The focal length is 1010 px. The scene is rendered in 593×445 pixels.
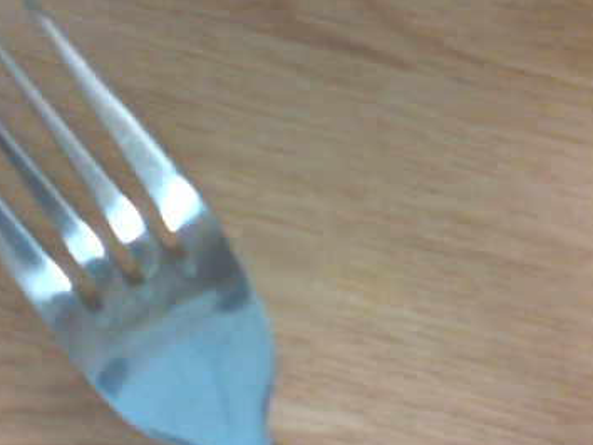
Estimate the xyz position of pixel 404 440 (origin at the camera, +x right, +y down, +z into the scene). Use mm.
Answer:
(15, 31, 141)

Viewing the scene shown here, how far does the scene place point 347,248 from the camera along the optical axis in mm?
141

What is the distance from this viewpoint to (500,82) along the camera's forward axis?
14.2 cm

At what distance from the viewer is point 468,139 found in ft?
0.466

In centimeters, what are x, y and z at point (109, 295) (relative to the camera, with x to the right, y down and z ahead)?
(-2.5, 1.0, 13.8)

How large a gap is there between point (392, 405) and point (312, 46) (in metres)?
0.051

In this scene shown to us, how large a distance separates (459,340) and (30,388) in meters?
0.059

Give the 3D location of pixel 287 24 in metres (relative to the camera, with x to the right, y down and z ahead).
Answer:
(-0.001, -0.027, 0.140)

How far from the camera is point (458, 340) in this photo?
0.464 feet

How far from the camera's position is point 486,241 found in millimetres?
142

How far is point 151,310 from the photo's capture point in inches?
5.43

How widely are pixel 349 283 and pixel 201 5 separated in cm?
4.3

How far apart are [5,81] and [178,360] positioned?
0.044 m

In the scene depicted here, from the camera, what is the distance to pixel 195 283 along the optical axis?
13.9cm

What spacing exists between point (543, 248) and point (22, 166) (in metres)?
0.073

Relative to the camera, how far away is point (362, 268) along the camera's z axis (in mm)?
141

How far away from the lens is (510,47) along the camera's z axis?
0.142 m
